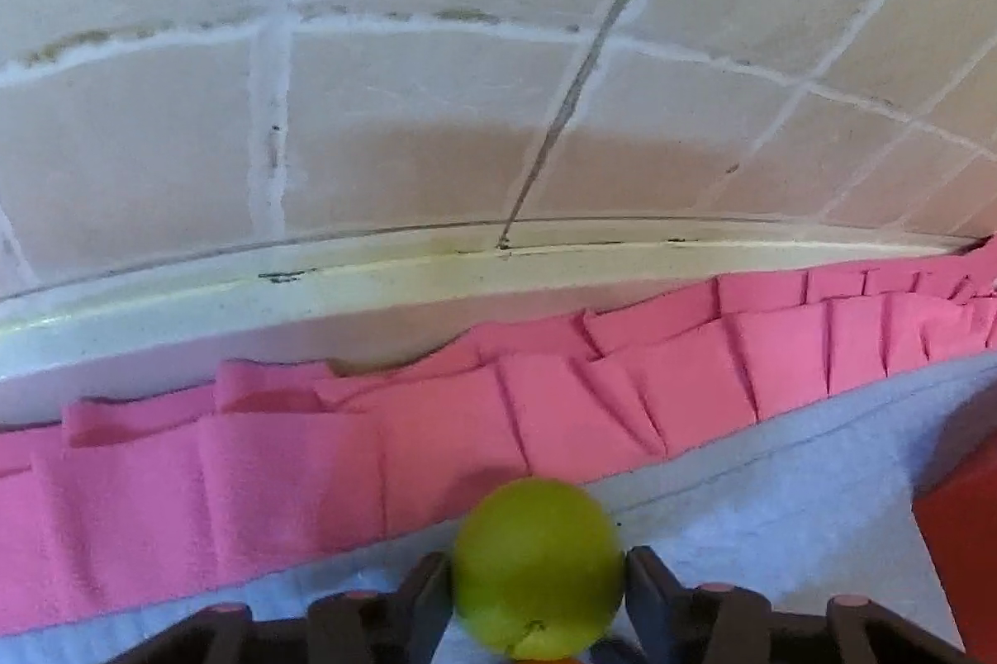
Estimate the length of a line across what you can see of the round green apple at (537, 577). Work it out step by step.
Actual size ≈ 4.4 cm
Opposite edges: (535, 478), (540, 660)
Size in the image = √((540 - 535)² + (660 - 478)²) = 182 px
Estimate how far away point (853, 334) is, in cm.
25.8
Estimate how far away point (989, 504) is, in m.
0.215
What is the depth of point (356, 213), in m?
0.160
